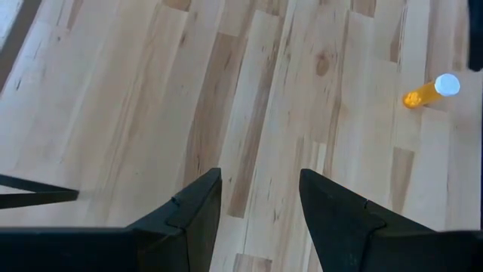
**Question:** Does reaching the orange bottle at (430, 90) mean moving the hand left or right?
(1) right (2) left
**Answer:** 1

